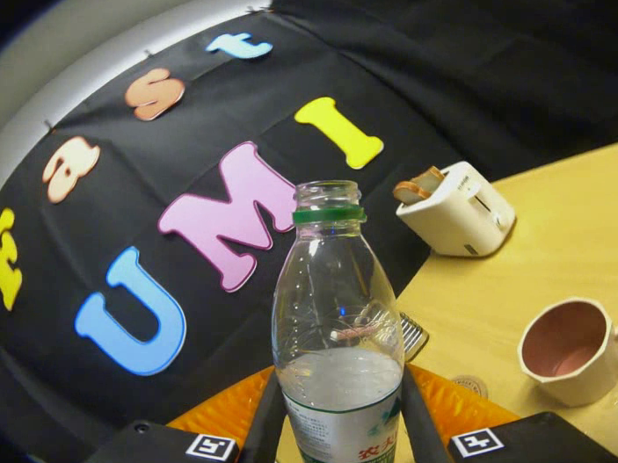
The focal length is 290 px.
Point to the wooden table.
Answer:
(610, 214)

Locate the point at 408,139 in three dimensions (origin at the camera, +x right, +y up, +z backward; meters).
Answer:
(0.318, 0.357, -0.871)

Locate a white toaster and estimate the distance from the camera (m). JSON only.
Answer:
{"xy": [459, 210], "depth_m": 0.452}

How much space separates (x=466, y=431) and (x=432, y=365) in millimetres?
357

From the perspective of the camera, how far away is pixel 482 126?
80.6cm

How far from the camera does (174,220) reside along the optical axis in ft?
2.190

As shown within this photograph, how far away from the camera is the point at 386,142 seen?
0.848 metres

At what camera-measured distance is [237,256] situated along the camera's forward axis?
67.0 centimetres

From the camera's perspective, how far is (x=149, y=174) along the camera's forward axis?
693 millimetres

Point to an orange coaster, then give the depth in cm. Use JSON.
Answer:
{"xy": [232, 408], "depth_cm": 9.5}

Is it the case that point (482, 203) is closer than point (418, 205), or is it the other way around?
point (482, 203)

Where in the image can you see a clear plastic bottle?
(338, 337)

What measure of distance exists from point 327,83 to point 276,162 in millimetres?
419

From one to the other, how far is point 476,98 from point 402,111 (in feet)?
0.888

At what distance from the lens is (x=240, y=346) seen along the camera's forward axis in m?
0.611

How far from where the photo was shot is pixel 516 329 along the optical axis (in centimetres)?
28.3

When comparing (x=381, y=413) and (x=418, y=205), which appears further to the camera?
(x=418, y=205)

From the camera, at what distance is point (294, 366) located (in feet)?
0.343

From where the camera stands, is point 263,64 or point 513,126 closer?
point 513,126

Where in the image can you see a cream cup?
(570,352)

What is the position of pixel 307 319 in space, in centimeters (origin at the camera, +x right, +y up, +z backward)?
(-0.1, -3.8, -10.5)

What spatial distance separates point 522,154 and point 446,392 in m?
1.018
